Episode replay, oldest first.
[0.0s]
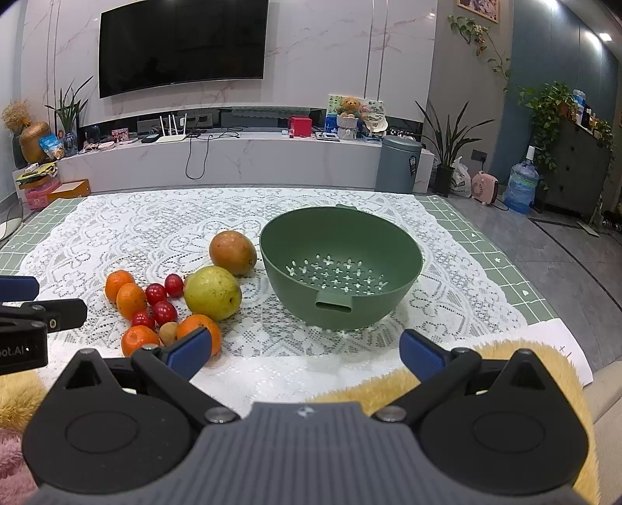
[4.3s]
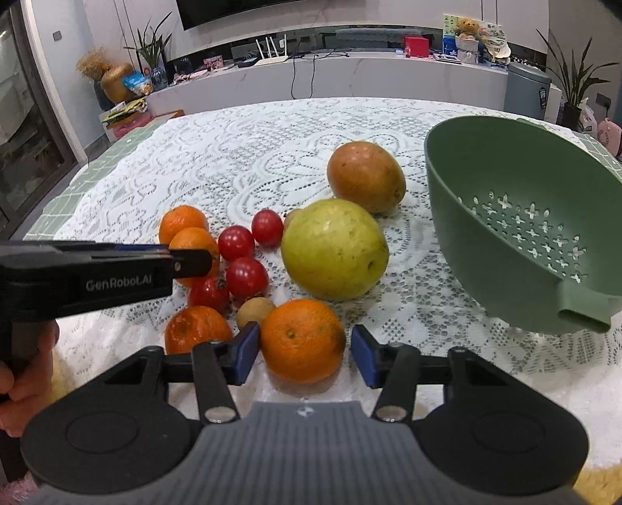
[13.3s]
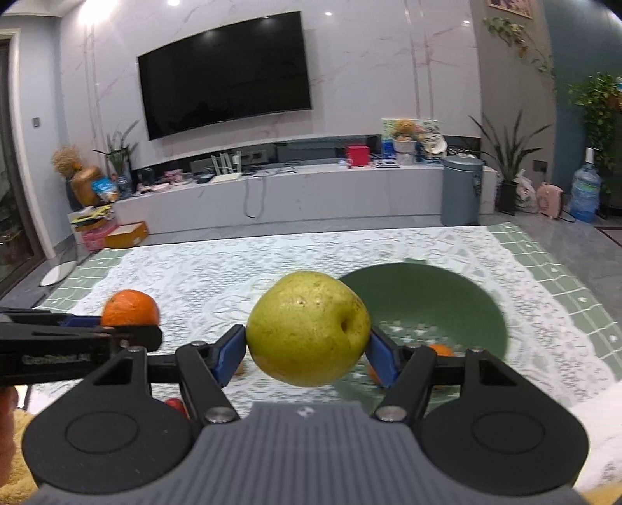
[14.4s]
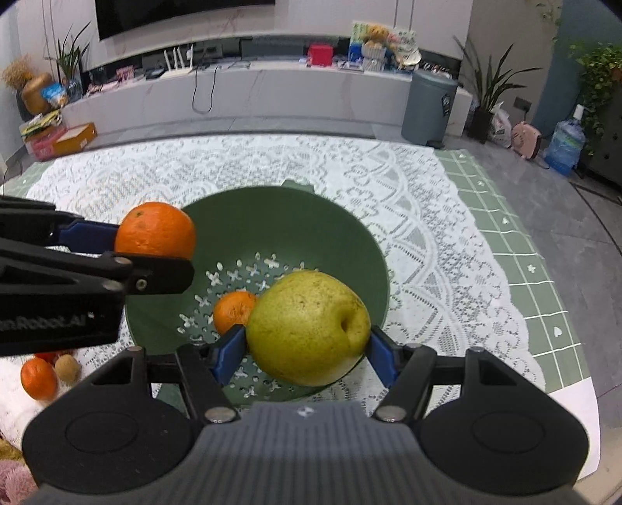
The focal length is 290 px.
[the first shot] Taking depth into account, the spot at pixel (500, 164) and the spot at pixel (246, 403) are 9.1 feet apart.
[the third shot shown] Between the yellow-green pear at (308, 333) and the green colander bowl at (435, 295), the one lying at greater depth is the green colander bowl.
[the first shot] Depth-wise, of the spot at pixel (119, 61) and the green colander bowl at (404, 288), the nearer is the green colander bowl at (404, 288).
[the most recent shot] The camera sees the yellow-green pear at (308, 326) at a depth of 0.4 feet.
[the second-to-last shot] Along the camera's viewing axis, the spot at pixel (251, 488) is 0.1 feet out.
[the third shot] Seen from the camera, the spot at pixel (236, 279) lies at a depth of 1.7 feet.
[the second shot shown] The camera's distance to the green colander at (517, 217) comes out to 0.7 feet.
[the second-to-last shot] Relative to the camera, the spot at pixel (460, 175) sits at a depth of 4.6 feet.
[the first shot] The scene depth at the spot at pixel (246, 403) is 0.8 feet.
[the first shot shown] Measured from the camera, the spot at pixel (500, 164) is 6.9 feet away.
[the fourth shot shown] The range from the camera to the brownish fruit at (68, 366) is 0.6 feet.
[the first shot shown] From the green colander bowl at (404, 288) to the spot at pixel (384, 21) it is 6.9 feet.
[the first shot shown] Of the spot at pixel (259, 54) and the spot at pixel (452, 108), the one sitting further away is the spot at pixel (452, 108).
